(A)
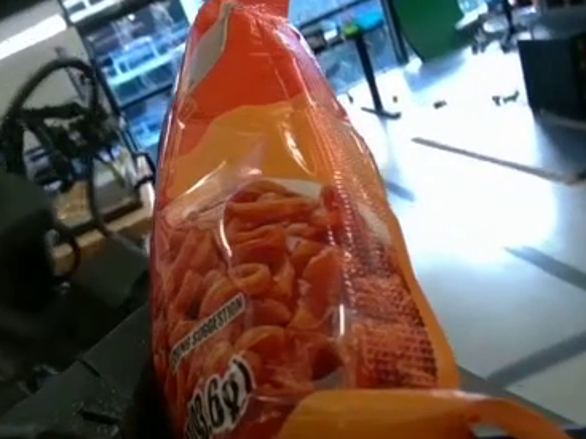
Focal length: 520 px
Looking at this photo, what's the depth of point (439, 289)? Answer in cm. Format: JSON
{"estimate_cm": 227.3}
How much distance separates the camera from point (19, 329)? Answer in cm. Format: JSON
{"estimate_cm": 30.1}
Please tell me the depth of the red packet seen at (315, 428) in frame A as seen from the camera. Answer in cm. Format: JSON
{"estimate_cm": 5.9}
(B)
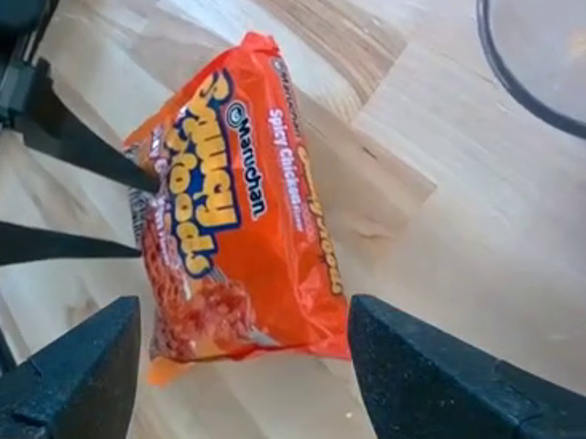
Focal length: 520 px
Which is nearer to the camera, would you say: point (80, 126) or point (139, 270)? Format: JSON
{"estimate": "point (80, 126)"}
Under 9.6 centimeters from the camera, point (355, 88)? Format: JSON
{"estimate": false}
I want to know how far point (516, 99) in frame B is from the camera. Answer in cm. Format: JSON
{"estimate_cm": 20.4}
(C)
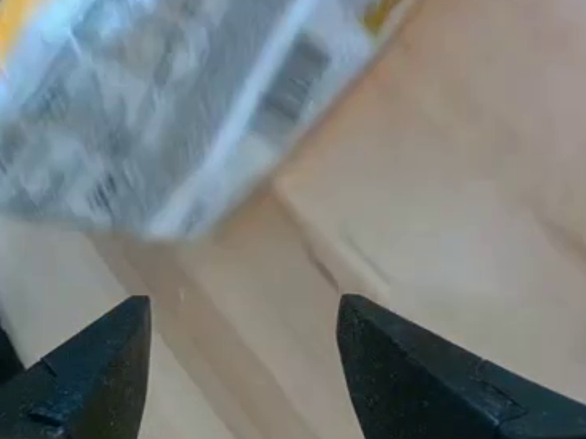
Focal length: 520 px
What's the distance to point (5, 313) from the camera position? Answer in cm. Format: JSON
{"estimate_cm": 22.4}
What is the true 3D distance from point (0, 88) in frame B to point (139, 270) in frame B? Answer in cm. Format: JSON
{"estimate_cm": 12.9}
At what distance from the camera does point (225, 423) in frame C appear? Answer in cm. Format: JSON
{"estimate_cm": 17.6}
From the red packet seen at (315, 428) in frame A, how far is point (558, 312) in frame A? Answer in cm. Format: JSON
{"estimate_cm": 208.7}
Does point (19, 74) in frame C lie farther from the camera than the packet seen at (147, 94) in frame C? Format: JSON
{"estimate": false}
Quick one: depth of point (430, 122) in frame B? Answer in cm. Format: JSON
{"estimate_cm": 22.0}
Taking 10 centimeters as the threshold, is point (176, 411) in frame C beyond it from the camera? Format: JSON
{"estimate": true}
